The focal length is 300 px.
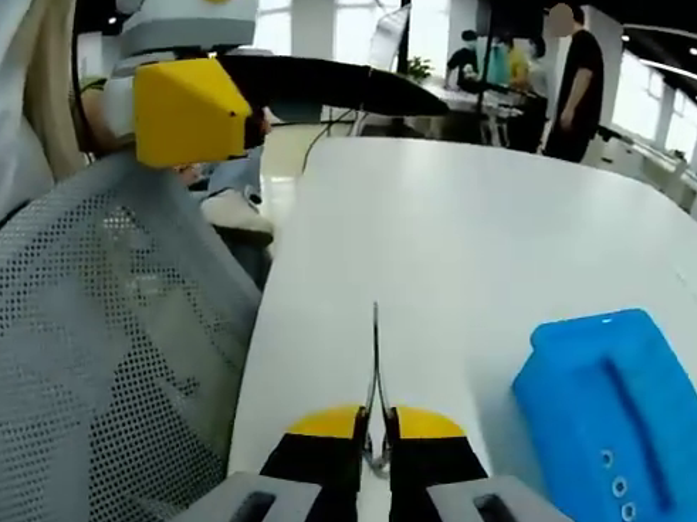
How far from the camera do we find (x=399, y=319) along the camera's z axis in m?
0.22

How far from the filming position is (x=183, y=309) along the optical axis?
0.18 meters

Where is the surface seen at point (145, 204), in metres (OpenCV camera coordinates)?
(-0.134, -0.036, 0.162)

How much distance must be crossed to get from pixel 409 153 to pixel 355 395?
1.649 ft

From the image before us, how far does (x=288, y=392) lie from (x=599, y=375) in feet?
0.74

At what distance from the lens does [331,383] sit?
17.8 cm

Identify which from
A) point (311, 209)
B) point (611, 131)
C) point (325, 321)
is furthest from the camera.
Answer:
point (611, 131)

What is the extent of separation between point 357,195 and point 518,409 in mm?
319

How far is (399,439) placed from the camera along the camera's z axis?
0.08 metres

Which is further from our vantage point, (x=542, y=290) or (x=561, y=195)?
(x=561, y=195)

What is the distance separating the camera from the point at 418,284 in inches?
9.92

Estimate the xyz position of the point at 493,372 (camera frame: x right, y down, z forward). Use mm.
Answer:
(97, 77, 178)

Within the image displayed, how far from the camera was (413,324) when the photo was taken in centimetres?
21.6

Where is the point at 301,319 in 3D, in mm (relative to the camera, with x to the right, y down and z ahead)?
(-35, 44, 221)

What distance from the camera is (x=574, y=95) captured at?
111.1 centimetres

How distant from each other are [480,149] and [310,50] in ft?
12.77

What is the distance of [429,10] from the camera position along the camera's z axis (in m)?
2.93

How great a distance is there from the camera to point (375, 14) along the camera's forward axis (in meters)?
3.02

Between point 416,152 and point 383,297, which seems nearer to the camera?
point 383,297

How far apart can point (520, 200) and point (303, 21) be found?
4.27m

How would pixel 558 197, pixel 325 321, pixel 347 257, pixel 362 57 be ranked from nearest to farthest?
pixel 325 321, pixel 347 257, pixel 558 197, pixel 362 57

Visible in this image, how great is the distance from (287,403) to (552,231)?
37.0 cm

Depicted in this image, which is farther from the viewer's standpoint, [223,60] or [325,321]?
[325,321]
